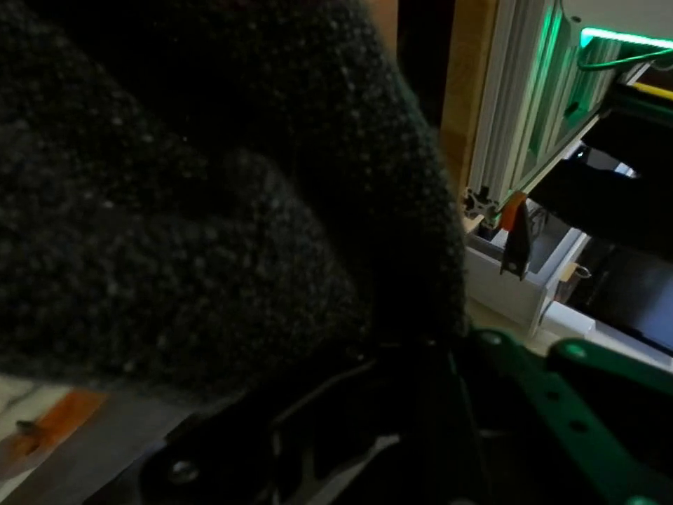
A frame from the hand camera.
Give the depth of the spot at pixel (536, 179) relative to the camera.
[a] 55 cm
[b] 25 cm
[a] 55 cm
Give the depth of the spot at pixel (522, 197) relative to the camera.
[a] 92 cm
[b] 16 cm
[c] 51 cm
[d] 28 cm
[c] 51 cm
Give the depth of the spot at pixel (490, 92) relative to the camera.
[a] 43 cm
[b] 20 cm
[a] 43 cm
Give the depth of the spot at pixel (583, 405) relative to the camera.
[a] 5 cm
[b] 1 cm
[c] 9 cm
[d] 2 cm
[c] 9 cm
Give the depth of the spot at pixel (574, 253) relative to the camera.
[a] 338 cm
[b] 799 cm
[c] 220 cm
[d] 520 cm
[c] 220 cm
Give the depth of the spot at pixel (237, 395) relative to the camera.
[a] 24 cm
[b] 11 cm
[b] 11 cm
